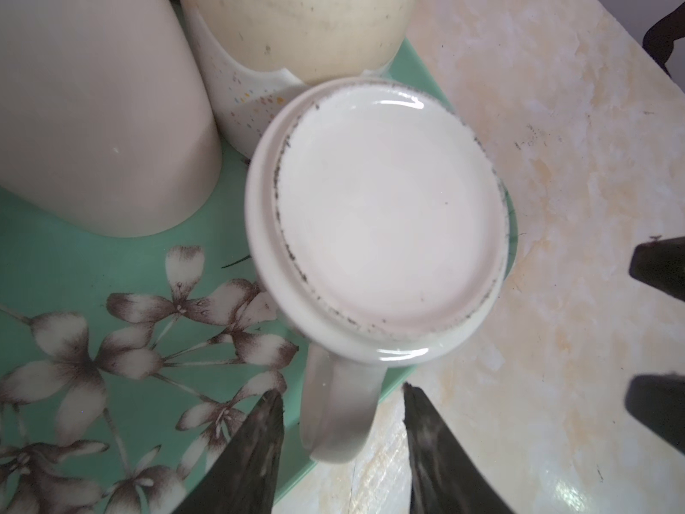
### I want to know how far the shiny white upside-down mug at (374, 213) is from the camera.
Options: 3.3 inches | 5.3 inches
3.3 inches

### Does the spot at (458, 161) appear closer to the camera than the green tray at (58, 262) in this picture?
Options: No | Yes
Yes

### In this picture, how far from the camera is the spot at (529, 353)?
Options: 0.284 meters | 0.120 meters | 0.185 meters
0.185 meters

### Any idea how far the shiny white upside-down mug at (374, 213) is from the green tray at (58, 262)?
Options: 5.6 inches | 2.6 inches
5.6 inches

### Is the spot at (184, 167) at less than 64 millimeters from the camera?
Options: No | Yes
No

